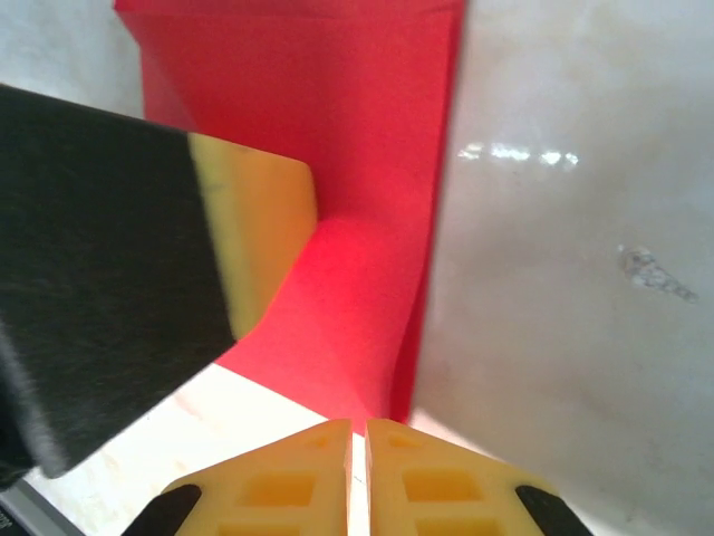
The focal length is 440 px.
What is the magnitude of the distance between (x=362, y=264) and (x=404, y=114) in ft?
0.11

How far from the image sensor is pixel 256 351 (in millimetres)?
126

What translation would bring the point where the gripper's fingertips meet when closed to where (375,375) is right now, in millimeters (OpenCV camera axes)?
(4, -11, 12)

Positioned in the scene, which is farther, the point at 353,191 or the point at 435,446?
the point at 353,191

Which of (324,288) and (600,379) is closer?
(600,379)

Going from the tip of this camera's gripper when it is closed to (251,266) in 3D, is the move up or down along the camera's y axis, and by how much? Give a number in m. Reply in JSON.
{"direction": "up", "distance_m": 0.036}

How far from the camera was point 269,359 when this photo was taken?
12.4 cm

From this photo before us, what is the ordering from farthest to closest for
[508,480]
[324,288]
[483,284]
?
[324,288], [483,284], [508,480]

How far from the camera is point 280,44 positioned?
9.8cm

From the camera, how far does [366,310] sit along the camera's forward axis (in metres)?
0.10

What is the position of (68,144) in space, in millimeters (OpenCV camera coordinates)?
(-34, -15, 51)

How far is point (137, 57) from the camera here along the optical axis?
0.12m

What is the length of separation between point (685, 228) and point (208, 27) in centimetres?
11.1

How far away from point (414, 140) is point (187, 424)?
126 mm

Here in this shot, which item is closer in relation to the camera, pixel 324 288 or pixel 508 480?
pixel 508 480

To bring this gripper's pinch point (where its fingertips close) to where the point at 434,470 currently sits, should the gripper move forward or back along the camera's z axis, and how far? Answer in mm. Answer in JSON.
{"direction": "back", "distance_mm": 24}

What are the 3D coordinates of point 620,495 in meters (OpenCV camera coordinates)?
(0.050, 0.042, 0.082)

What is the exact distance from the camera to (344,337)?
108mm

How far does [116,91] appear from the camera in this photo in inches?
5.21

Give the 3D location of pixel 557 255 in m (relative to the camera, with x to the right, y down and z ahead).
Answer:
(0.036, -0.003, 0.078)

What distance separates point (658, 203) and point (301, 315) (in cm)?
8.0

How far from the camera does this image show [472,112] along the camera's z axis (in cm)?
8.0

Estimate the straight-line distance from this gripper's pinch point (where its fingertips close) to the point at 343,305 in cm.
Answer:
3.0

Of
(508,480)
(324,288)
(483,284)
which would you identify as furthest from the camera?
(324,288)

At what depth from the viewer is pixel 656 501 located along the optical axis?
0.08 meters

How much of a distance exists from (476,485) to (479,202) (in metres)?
0.05

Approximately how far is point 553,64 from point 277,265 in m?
0.06
